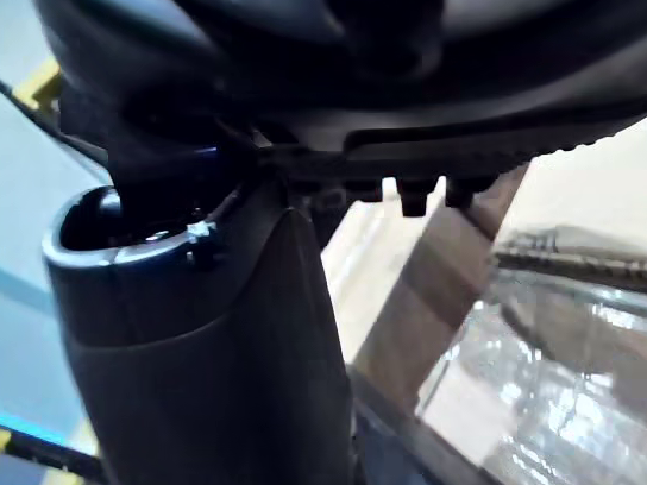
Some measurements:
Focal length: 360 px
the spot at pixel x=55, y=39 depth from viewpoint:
5.3 cm
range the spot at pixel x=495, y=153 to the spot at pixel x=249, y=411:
6.1 cm
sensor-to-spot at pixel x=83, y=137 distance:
6.4 cm
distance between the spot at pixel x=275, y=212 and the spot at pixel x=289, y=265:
1.0 cm
